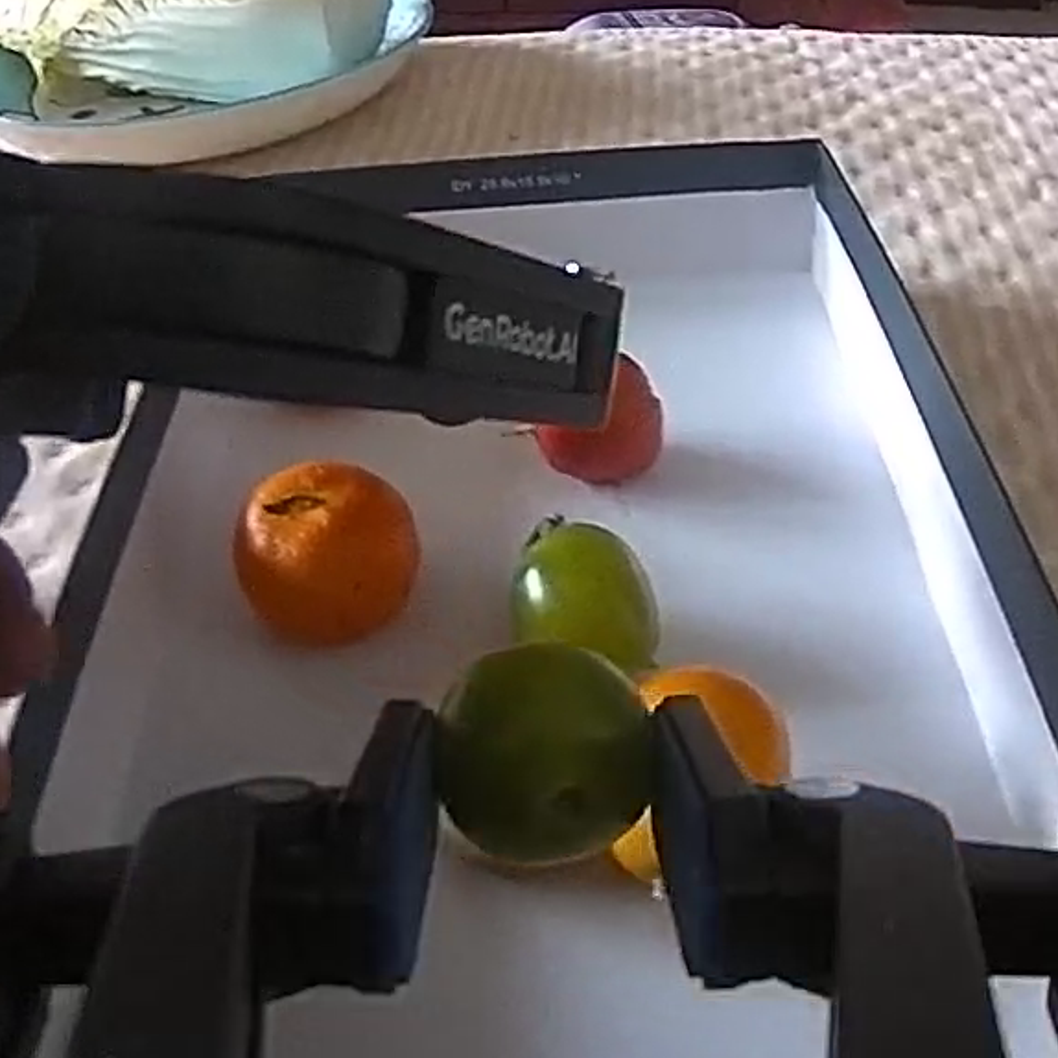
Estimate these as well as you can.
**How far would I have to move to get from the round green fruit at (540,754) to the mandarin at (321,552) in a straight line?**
Roughly 149 mm in a straight line.

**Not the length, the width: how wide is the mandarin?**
38 mm wide.

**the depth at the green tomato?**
It's about 256 mm away.

